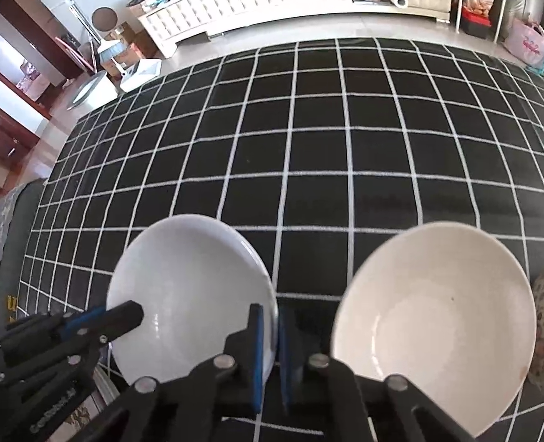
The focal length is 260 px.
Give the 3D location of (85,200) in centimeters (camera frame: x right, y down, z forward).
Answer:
(-25.2, -3.4, 27.8)

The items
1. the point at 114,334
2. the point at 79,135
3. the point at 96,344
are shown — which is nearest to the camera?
the point at 96,344

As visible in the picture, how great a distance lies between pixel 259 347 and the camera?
3.37 inches

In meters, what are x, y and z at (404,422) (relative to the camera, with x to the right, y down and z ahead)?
(0.035, 0.051, 0.044)

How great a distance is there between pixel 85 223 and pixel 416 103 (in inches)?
15.68

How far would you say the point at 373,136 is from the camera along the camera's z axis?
0.651 feet

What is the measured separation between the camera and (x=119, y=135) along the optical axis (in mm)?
308

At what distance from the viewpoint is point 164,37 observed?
1.176 metres

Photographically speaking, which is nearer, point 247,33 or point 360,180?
point 360,180

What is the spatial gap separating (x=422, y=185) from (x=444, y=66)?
18.9cm

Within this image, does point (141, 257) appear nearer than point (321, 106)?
Yes

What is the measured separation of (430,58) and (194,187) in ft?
1.040

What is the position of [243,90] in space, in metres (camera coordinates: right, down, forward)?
(-0.033, -0.150, 0.264)

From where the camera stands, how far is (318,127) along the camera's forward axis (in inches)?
8.49

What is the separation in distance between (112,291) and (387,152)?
23.5 cm

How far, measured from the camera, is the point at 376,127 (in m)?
0.201

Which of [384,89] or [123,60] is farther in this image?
[123,60]

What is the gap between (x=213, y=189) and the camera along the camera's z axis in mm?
219

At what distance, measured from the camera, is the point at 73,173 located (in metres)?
0.322

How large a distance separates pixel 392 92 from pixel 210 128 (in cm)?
19.1

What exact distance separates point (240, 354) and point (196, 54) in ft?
5.180

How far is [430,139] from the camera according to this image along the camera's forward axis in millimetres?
184

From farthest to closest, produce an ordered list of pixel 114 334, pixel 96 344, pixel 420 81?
pixel 420 81 → pixel 114 334 → pixel 96 344
